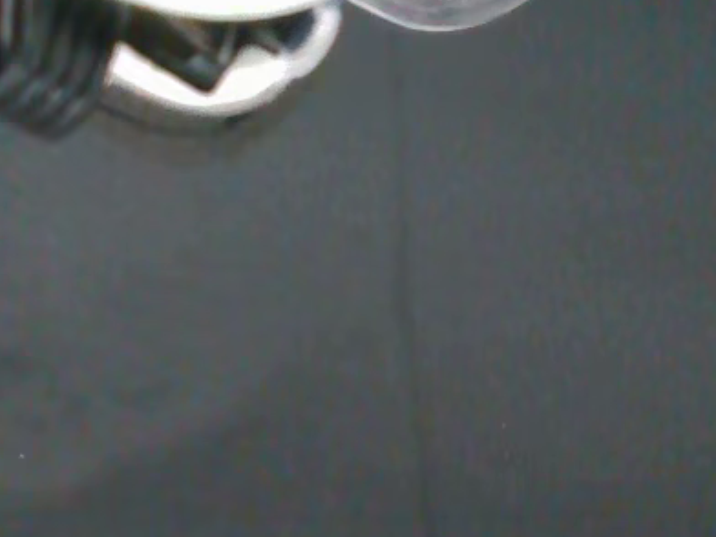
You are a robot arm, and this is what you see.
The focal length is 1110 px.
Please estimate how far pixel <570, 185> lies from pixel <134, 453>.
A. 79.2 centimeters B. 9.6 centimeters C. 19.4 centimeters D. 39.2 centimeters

C.

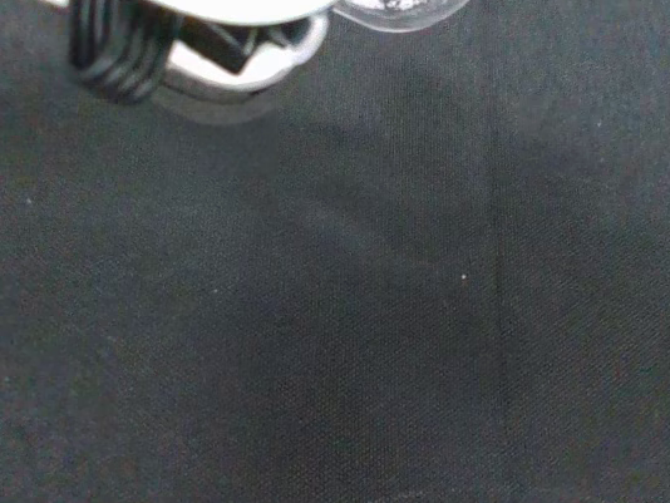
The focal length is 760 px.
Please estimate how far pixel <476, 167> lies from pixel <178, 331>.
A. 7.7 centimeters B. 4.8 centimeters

A.

